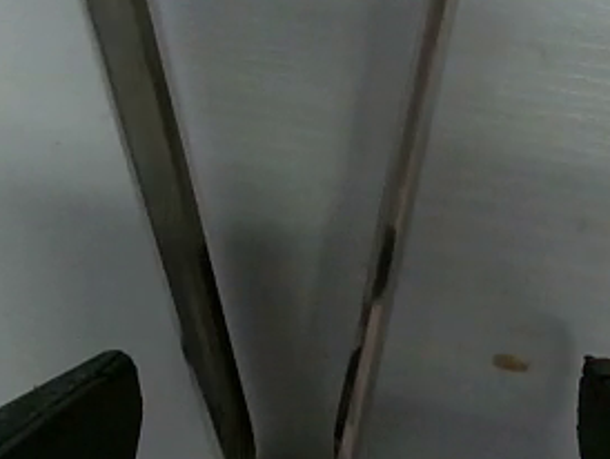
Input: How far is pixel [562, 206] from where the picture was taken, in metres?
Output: 0.146 m
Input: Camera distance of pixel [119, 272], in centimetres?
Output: 16.4 cm
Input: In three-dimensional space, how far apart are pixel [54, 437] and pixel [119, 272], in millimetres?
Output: 51 mm
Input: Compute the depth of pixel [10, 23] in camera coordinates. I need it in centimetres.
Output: 14.9 cm
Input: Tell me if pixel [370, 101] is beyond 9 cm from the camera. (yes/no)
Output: Yes
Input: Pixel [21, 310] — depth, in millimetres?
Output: 170 mm
